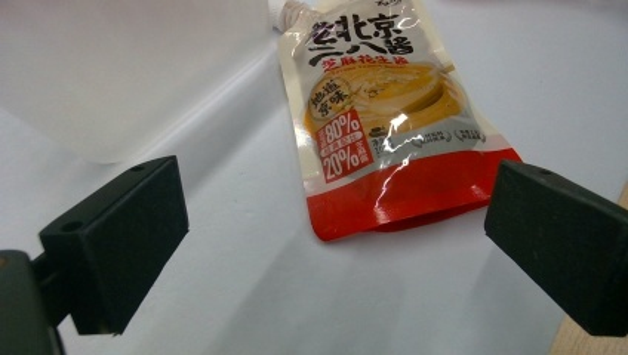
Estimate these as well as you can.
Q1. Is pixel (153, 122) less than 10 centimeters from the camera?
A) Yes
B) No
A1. B)

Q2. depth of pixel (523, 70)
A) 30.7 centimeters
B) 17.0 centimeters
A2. B)

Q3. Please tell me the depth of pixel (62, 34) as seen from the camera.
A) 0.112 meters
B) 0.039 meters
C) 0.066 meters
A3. A)

